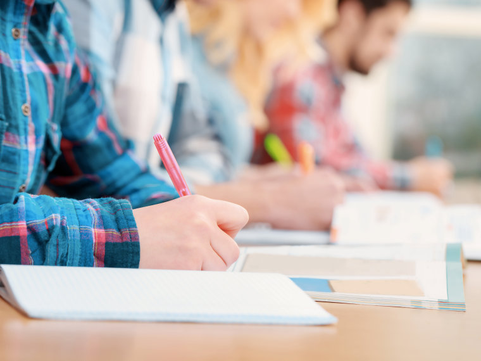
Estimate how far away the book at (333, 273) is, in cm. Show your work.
Edge pixels: (230, 270), (462, 270)
Real span ≈ 21.8 cm
Span in the image = 462 − 230 = 232 px
Focal length ≈ 1160 px
Distance = focal length × real span ÷ span in the image = 1160 × 21.8 ÷ 232 = 109.0 cm
